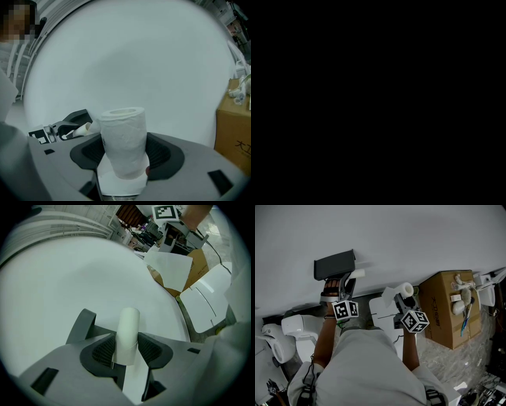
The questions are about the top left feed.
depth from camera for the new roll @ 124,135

approximately 3.1in

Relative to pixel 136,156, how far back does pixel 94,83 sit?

approximately 7.9in

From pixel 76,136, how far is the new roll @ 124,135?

approximately 10.3in

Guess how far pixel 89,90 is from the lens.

approximately 11.5in

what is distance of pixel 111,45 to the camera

approximately 10.6in

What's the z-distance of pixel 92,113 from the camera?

approximately 11.7in

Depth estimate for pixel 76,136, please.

approximately 8.3in

